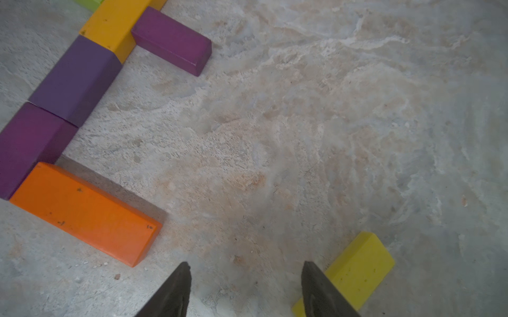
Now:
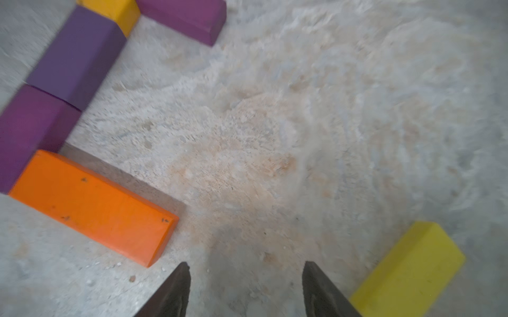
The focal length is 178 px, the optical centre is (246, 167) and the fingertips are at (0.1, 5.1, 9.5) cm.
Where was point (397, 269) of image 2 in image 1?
[341, 271]
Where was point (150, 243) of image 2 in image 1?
[136, 246]
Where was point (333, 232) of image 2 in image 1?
[293, 239]
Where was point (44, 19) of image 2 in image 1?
[46, 42]
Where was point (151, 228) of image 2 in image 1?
[137, 233]
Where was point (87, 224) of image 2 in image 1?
[80, 229]
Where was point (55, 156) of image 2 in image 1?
[53, 168]
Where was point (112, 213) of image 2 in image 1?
[103, 219]
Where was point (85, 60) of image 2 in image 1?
[84, 84]
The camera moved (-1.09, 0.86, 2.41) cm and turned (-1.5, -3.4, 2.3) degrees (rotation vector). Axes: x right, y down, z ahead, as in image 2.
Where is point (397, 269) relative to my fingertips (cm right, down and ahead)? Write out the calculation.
Same point in image 1: (341, 271)
Lens distortion: small
Corrected for the turn = (341, 271) rotated by (1.5, 3.4, -2.3) degrees = (358, 264)
Shift in x = 358 - 397 = -39 px
Pixels from centre = 358 - 246 = 112 px
Depth = (focal length * move right - pixels from centre * move ahead) / shift = (178 * (-1.09) - 112 * 2.41) / (-39) = (-194.02 - 269.92) / (-39) = -463.94 / (-39) = 11.9 cm
Right of the camera: about 10.1 cm
Down from the camera: about 6.4 cm
Offset = (right, down, depth) - fingertips = (10.1, 6.4, 11.9) - (0.1, 5.1, 9.5) = (10.0, 1.3, 2.4) cm
Would closing now pinch that exact spot? no
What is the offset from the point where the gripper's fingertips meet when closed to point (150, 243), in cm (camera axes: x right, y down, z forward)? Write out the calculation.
Same point in image 1: (136, 246)
Lens distortion: small
Corrected for the turn = (136, 246) rotated by (1.5, 3.4, -2.3) degrees = (154, 242)
Shift in x = 154 - 150 = 4 px, too small to triangulate
Depth: about 10.5 cm
Right of the camera: about -5.6 cm
Down from the camera: about 4.2 cm
Offset = (right, down, depth) - fingertips = (-5.6, 4.2, 10.5) - (0.1, 5.1, 9.5) = (-5.7, -0.9, 1.0) cm
Would closing now pinch that exact spot? no
